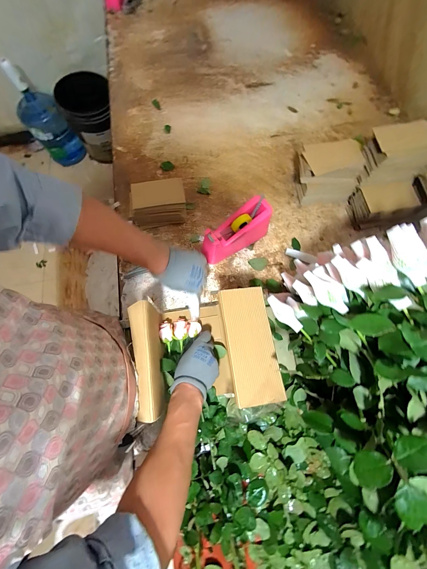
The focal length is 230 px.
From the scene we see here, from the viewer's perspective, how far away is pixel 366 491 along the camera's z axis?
1.128 ft

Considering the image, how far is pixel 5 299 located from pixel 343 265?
1.426 feet

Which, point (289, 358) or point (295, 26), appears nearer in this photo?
point (289, 358)

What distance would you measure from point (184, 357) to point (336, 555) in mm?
490

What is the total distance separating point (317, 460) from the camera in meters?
0.490

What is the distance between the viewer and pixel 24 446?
18.1cm

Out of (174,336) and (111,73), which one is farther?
(111,73)

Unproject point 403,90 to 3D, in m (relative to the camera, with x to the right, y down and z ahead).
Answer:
(0.660, -0.676, 0.786)

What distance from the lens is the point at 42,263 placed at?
4.693ft

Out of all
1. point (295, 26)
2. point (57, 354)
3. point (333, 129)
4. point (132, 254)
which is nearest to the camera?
point (57, 354)

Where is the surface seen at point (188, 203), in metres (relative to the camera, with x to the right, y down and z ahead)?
(-0.074, -0.244, 0.679)

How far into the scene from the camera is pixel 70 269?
3.828 ft

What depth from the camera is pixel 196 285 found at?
0.467 meters

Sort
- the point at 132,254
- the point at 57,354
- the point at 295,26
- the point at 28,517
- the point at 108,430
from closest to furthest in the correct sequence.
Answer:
the point at 28,517, the point at 57,354, the point at 108,430, the point at 132,254, the point at 295,26

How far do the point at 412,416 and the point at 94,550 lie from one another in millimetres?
397

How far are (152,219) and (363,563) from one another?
2.861 feet

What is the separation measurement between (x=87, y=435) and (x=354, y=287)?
0.421 m

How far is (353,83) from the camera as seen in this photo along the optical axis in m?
0.825

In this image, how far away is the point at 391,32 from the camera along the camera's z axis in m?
0.822

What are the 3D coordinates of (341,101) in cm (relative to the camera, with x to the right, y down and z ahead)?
(46.2, -66.0, 81.5)

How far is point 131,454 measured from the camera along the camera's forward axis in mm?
489

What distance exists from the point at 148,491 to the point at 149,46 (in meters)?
1.257
